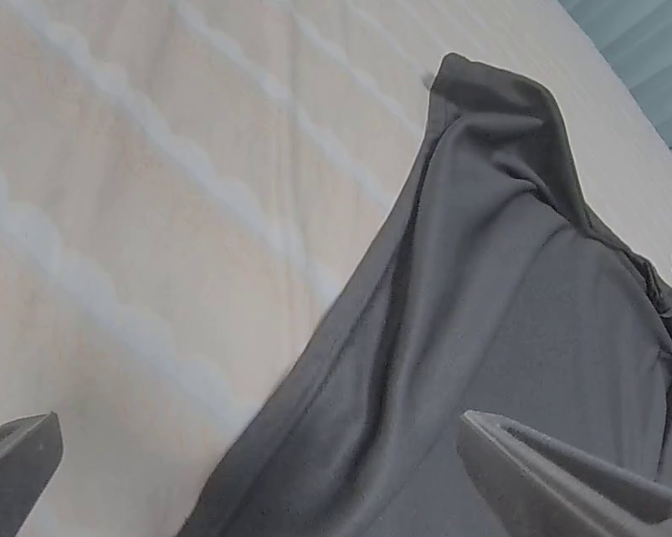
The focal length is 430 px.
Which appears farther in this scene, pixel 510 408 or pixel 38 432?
pixel 510 408

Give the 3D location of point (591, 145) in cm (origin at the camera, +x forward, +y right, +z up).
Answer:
(57.8, 37.4, 16.6)

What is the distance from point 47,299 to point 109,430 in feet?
0.165

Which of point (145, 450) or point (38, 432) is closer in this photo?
point (38, 432)

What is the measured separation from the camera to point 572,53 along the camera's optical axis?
0.800 meters

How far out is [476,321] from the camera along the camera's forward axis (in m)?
0.252

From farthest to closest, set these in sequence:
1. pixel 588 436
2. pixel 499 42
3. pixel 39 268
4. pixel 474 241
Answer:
pixel 499 42 > pixel 588 436 > pixel 474 241 > pixel 39 268

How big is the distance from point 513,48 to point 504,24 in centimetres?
5.7

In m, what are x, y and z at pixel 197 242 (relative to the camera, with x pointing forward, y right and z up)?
(0.171, -0.056, 0.010)

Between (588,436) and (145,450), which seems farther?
(588,436)

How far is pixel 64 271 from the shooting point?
134 mm

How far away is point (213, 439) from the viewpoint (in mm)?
153

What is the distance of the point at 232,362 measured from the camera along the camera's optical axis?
166mm

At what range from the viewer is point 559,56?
692mm

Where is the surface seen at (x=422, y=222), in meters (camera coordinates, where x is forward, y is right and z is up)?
(0.247, 0.049, 0.025)

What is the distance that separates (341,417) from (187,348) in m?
0.072

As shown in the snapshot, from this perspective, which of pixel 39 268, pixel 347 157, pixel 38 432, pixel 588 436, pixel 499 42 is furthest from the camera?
pixel 499 42

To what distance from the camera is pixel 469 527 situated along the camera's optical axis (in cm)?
21.0

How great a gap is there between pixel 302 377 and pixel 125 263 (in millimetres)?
86

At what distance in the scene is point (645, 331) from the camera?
1.514ft

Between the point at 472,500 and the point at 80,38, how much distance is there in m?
0.301

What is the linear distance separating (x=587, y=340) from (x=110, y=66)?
0.397 m

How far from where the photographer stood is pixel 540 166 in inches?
14.40
